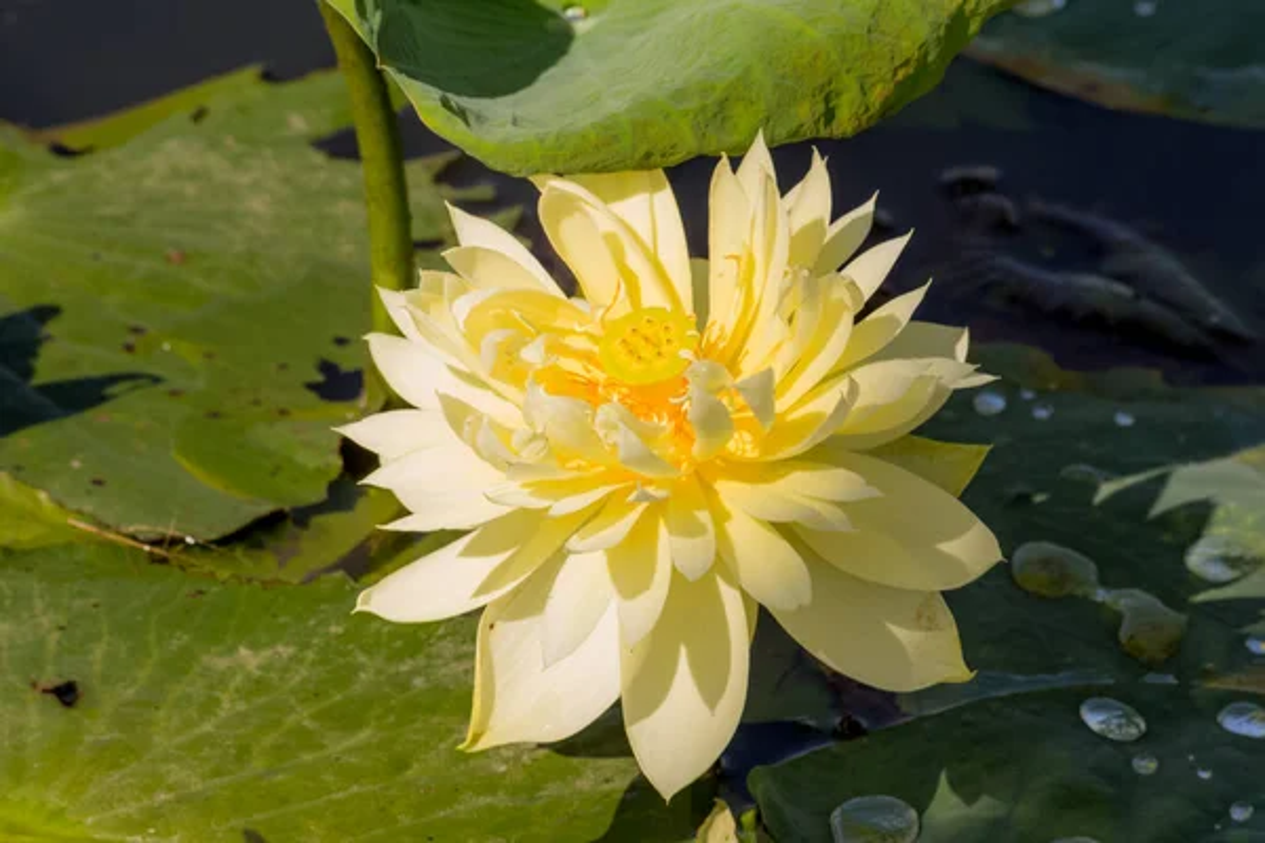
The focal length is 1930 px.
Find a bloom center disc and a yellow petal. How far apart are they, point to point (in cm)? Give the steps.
Bloom center disc: at (648, 346), depth ≈ 44.6 cm
Yellow petal: at (469, 570), depth ≈ 44.1 cm
Gap in the image plane ≈ 6.6 cm
Depth gap = 44.6 - 44.1 = 0.5 cm
Straight-line distance = √(gap in the image plane² + depth gap²) = √(6.6² + 0.5²) = 6.6 cm
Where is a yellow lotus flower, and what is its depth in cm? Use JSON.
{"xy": [673, 462], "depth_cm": 43.3}
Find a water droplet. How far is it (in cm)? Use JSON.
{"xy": [1053, 570], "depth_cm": 53.6}
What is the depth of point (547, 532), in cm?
43.6
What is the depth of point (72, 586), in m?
0.54
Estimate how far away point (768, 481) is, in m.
0.43
